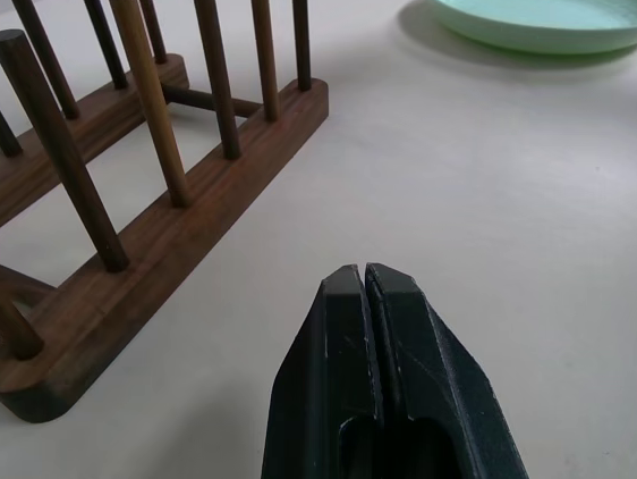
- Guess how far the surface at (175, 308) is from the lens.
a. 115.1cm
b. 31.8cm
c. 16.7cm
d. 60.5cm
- c
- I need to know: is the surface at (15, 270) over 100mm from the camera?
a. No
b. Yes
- b
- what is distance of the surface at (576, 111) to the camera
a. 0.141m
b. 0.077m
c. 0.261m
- c
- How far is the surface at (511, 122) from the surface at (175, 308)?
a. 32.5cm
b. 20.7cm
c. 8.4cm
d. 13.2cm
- b
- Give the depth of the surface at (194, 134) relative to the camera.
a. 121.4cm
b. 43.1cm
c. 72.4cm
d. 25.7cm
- d
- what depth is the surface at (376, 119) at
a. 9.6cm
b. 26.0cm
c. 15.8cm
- b
